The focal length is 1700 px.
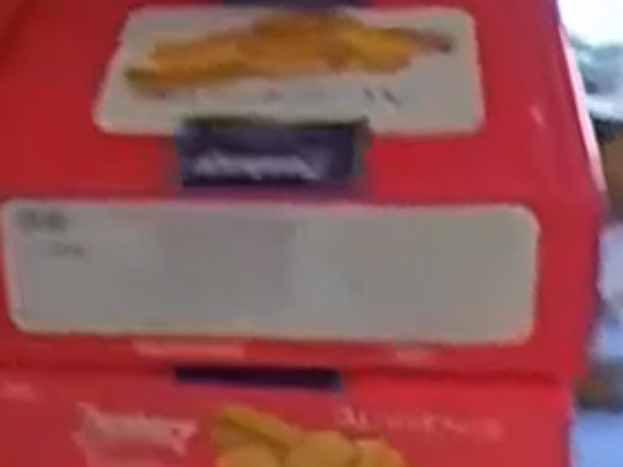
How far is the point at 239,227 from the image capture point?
687 mm

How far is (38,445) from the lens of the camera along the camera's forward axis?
75.4 centimetres

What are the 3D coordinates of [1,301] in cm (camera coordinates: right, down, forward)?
(-13.2, 2.9, 71.7)

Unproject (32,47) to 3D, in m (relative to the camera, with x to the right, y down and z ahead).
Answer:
(-0.133, -0.089, 0.809)

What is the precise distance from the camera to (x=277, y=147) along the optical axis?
715 millimetres

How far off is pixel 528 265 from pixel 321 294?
85 millimetres

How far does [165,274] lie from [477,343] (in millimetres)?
133

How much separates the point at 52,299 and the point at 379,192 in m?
0.14

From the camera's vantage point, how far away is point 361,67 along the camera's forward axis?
802mm

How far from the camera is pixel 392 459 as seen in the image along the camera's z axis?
0.74 meters

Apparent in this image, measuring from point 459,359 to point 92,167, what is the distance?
17.3 cm

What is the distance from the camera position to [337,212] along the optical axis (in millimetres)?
680

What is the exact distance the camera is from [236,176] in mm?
707

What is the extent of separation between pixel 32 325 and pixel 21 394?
1.48 inches

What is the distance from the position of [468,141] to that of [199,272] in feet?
0.41

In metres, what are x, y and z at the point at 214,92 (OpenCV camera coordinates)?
(-0.045, -0.065, 0.790)

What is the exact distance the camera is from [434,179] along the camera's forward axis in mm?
695

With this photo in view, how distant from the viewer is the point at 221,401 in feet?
2.40
